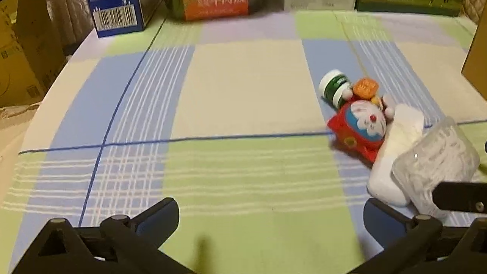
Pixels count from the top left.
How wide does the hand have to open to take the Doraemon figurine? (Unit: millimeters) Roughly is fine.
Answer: Approx. 43 mm.
